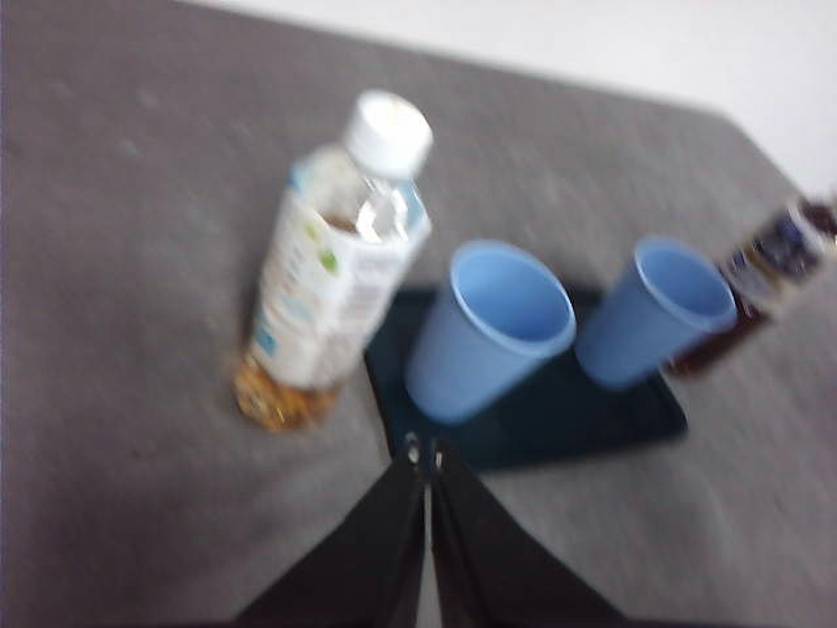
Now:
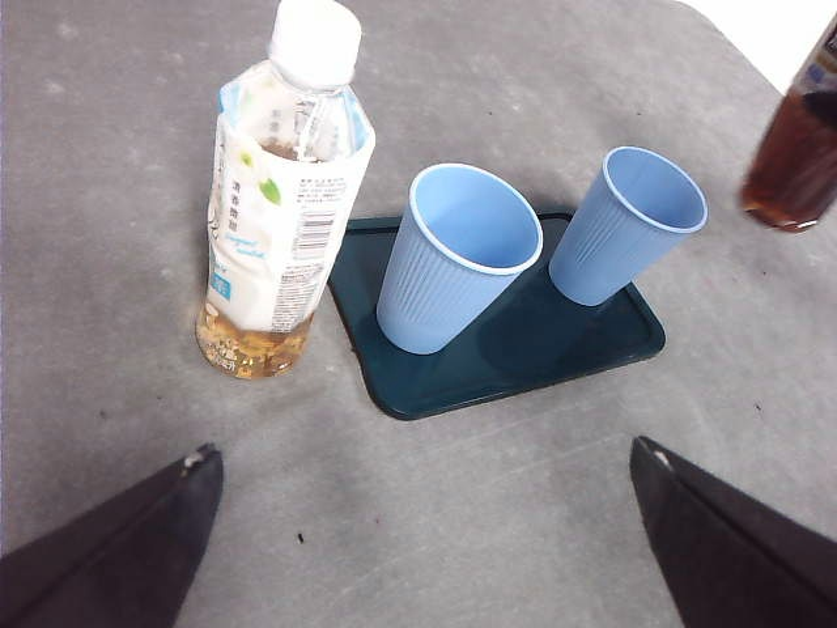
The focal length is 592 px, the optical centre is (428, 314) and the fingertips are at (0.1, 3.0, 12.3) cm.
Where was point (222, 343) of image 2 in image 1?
[258, 395]
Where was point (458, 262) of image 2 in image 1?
[491, 337]
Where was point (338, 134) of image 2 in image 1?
[395, 215]
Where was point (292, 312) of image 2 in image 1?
[330, 373]
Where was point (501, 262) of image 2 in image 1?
[532, 342]
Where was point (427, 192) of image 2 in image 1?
[467, 271]
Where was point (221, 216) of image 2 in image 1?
[277, 280]
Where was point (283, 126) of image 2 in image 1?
[346, 204]
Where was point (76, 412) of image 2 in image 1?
[110, 450]
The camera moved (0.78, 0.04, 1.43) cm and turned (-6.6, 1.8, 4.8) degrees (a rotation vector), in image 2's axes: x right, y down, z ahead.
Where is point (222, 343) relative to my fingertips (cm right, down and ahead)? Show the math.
In image 1: (258, 395)
Lens distortion: small
Without the rotation = (258, 395) rotated by (6.6, -1.8, -4.8) degrees = (244, 341)
Parallax in x = 244 − 222 = 22 px
Pixels from centre = 244 − 428 = -184 px
Depth = (focal length × move right − pixels from centre × move ahead) / parallax = (592 × 0.78 − (-184) × 1.43) / 22 = (461.76 − (-263.12)) / 22 = 724.88 / 22 = 32.9 cm
Right of the camera = (x − centre x) × depth / focal length = (222 − 428) × 32.9 / 592 = -11.4 cm
Down from the camera = (y − centre y) × depth / focal length = (343 − 314) × 32.9 / 592 = 1.6 cm
Offset = (right, down, depth) − fingertips = (-11.4, 1.6, 32.9) − (0.1, 3.0, 12.3) = (-11.5, -1.4, 20.6) cm
Between the fingers? no
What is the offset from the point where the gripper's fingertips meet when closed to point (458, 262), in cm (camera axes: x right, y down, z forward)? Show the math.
In image 1: (491, 337)
Lens distortion: small
Without the rotation = (491, 337) rotated by (6.6, -1.8, -4.8) degrees = (471, 264)
Parallax in x = 471 − 458 = 13 px
Pixels from centre = 471 − 428 = 43 px
Depth = (focal length × move right − pixels from centre × move ahead) / parallax = (592 × 0.78 − 43 × 1.43) / 13 = (461.76 − 61.49) / 13 = 400.27 / 13 = 30.8 cm
Right of the camera = (x − centre x) × depth / focal length = (458 − 428) × 30.8 / 592 = 1.6 cm
Down from the camera = (y − centre y) × depth / focal length = (262 − 314) × 30.8 / 592 = -2.7 cm
Offset = (right, down, depth) − fingertips = (1.6, -2.7, 30.8) − (0.1, 3.0, 12.3) = (1.5, -5.7, 18.5) cm
Between the fingers? no
